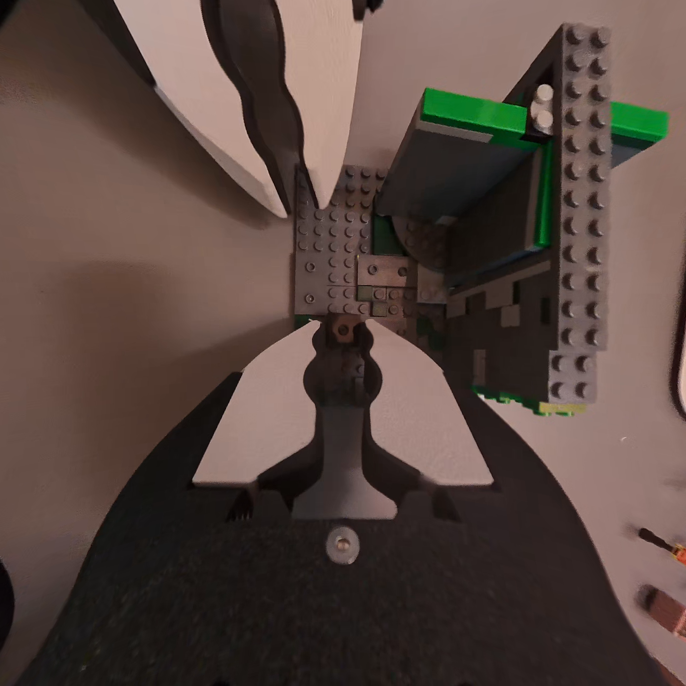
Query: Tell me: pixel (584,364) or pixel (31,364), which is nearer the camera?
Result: pixel (584,364)
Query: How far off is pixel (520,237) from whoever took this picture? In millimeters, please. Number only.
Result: 97
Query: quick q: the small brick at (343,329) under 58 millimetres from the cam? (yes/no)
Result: no
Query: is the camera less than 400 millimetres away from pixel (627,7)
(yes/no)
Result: yes
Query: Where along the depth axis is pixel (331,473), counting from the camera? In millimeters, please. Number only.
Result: 155
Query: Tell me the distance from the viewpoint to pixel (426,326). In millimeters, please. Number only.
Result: 156
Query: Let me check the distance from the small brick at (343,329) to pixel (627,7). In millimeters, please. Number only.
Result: 259
